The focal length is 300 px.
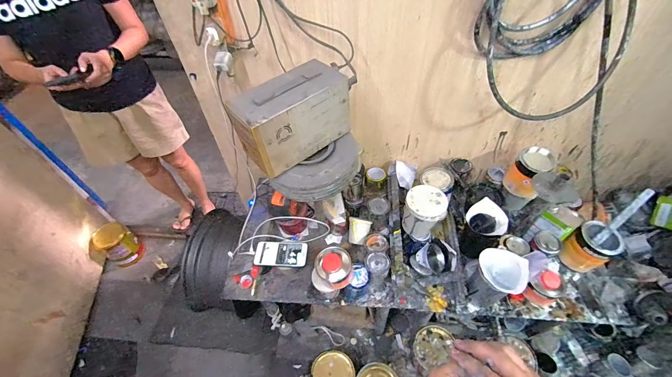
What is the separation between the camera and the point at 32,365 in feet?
3.86

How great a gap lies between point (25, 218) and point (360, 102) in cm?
140.2

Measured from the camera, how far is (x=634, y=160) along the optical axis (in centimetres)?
102.1

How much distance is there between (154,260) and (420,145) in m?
1.55

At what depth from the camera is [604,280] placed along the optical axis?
91.1 centimetres

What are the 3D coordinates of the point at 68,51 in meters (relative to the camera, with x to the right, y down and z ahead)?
(-0.876, -0.448, 0.990)

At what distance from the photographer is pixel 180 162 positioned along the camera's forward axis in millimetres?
1483

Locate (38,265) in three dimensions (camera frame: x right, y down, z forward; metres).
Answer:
(-1.223, 0.316, 1.243)

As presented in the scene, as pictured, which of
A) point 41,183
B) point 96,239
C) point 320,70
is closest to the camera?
point 320,70

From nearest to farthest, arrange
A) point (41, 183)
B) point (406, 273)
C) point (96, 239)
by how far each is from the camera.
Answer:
point (406, 273) < point (41, 183) < point (96, 239)

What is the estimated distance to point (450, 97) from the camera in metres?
0.92

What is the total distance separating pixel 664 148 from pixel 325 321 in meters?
1.32

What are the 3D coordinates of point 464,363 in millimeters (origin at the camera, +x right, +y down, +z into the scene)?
(163, 222, 383)

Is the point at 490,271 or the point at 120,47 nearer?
the point at 490,271

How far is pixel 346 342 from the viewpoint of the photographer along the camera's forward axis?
135.8cm

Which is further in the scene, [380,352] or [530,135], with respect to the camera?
[380,352]

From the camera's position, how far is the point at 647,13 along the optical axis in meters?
0.74

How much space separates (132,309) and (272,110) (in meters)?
1.48

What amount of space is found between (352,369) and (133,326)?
1.10m

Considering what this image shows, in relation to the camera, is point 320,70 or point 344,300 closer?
point 320,70

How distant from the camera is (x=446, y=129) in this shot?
1005 mm

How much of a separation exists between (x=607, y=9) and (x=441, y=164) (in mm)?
526

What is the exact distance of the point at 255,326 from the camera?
1.32 meters
